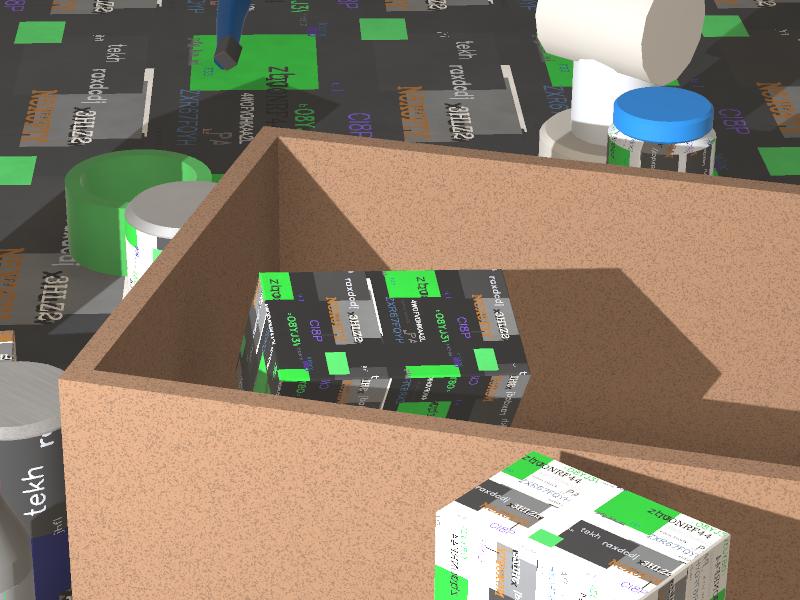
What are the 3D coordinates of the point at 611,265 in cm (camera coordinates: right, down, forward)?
(11.4, -1.9, 125.5)

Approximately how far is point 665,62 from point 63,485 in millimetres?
616

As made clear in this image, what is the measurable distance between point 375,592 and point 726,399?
1.034 ft

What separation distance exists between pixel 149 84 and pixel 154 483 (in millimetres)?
803

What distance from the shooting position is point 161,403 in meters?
1.017

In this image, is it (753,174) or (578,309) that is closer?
(578,309)

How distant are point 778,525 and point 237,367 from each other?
0.330m

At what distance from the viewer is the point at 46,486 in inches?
44.23

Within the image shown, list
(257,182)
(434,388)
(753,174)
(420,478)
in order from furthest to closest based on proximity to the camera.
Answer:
(753,174), (257,182), (434,388), (420,478)

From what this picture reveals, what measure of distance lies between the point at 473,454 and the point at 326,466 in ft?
0.220

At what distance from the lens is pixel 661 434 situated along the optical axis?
1293 mm

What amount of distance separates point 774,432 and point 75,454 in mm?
421

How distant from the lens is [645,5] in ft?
5.058

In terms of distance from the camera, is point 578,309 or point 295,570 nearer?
point 295,570

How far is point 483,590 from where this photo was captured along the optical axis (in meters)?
0.918

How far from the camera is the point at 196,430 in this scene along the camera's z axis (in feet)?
3.343

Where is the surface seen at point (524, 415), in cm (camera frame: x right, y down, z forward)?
(7.0, 6.5, 131.0)

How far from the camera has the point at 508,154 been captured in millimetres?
1253

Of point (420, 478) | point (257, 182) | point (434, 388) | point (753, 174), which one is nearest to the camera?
point (420, 478)

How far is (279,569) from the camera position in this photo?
3.414ft

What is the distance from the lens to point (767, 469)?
96.3 cm

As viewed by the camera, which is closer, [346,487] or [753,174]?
[346,487]

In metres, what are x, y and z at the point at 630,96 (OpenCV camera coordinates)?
(0.147, -0.130, 1.490)
